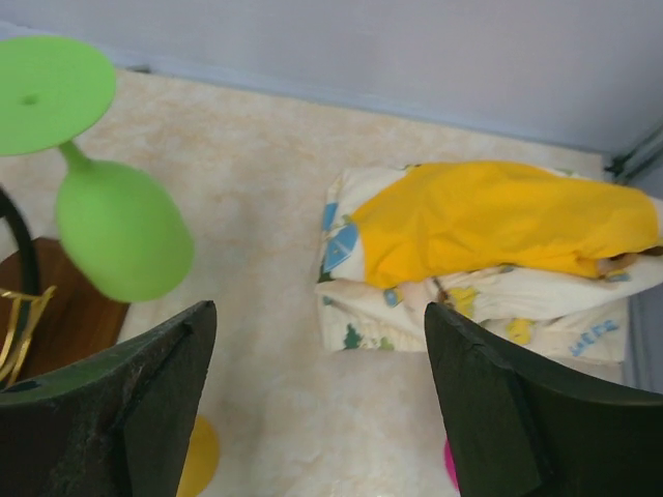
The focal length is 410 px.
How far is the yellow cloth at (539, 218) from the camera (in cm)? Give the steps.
Actual size ≈ 27.3 cm
Opposite edges: (358, 228), (655, 213)
Size in the image = √((655 − 358)² + (228 − 213)²) = 297 px
Distance = focal length × actual size ÷ size in the image = 410 × 27.3 ÷ 297 = 37.7 cm
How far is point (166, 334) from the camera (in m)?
0.11
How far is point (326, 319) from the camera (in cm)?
37.3
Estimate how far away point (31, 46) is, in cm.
19.1
